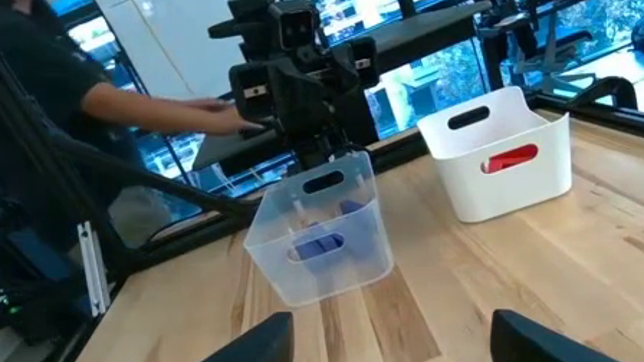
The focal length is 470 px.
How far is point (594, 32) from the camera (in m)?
3.250
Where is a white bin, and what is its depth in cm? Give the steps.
Position in the image: (499, 148)
Endpoints: (439, 175), (568, 128)
Apparent span = √((568 - 439)² + (175 - 128)²) = 137 px
Actual span ≈ 13.0 cm
Distance from the camera = focal length · actual span / apparent span = 470 · 13.0 / 137 = 44.6 cm
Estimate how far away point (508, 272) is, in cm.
40.8
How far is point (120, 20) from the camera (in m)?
2.905
